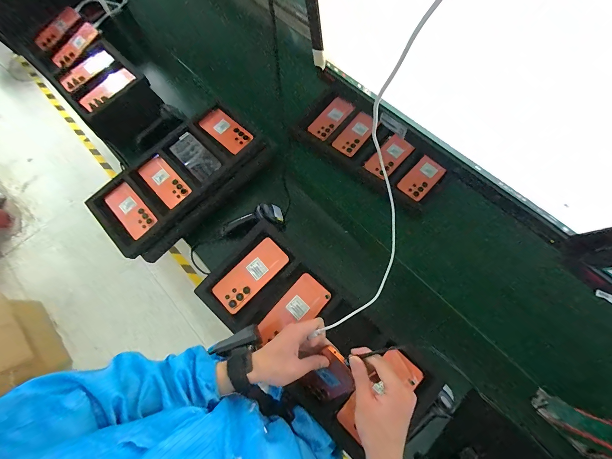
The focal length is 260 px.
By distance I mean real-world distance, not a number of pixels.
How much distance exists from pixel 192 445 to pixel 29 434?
0.14 meters

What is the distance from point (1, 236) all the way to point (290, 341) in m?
2.29

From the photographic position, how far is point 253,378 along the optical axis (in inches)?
15.06

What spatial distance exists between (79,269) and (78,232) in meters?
0.26

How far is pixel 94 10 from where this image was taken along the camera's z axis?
1103mm

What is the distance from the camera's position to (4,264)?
5.080 ft

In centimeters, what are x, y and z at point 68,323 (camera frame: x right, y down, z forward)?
(-152.4, 60.1, 168.7)

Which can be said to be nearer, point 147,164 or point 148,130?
point 147,164

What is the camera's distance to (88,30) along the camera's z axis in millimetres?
970

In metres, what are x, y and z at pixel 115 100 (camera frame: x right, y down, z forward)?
(-0.637, -0.432, 0.880)

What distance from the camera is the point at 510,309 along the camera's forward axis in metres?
0.63

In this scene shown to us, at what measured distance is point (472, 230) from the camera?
696 millimetres

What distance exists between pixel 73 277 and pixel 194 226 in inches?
61.33

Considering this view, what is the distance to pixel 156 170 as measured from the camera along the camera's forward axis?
0.79m

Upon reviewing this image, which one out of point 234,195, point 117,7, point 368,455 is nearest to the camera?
point 368,455

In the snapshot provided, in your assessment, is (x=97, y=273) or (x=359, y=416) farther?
(x=97, y=273)

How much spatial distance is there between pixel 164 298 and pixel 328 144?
1.83 m

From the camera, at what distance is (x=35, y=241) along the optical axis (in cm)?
167.3

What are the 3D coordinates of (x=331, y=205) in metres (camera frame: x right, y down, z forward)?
(0.074, -0.071, 0.772)

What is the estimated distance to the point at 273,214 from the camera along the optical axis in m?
0.74

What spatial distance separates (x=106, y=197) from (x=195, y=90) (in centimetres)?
105.4

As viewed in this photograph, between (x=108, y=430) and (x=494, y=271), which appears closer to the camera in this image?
(x=108, y=430)

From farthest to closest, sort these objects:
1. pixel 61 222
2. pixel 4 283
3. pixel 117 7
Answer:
pixel 61 222 > pixel 4 283 > pixel 117 7
